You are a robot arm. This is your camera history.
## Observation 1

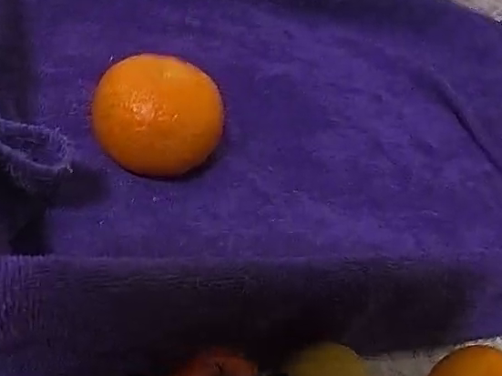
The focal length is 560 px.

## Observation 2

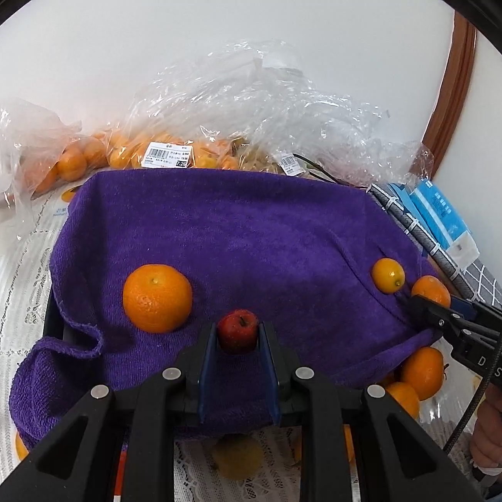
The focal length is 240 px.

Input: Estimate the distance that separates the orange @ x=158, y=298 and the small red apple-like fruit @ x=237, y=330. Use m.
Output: 0.045 m
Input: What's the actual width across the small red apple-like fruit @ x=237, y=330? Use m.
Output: 0.019 m
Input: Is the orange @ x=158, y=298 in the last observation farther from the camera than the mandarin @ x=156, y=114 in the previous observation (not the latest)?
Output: No
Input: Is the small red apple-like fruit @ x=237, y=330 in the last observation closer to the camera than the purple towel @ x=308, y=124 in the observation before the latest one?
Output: Yes
